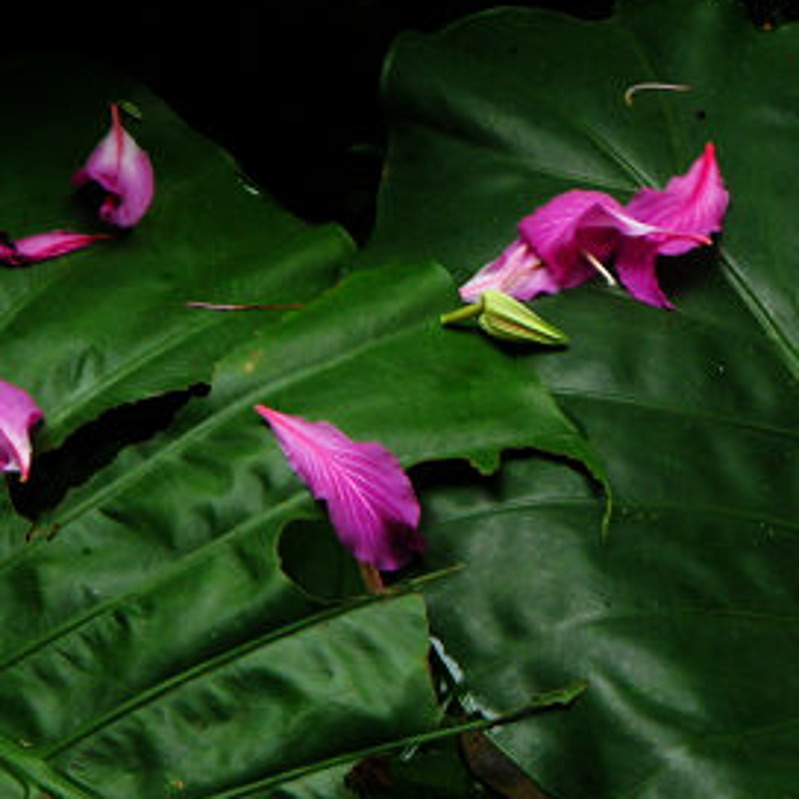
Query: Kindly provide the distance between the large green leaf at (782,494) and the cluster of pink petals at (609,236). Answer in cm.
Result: approximately 8.2 cm
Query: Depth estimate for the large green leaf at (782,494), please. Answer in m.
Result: approximately 0.526 m
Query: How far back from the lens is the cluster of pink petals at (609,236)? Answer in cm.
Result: approximately 54.8 cm
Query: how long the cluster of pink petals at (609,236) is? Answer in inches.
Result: approximately 2.9 in
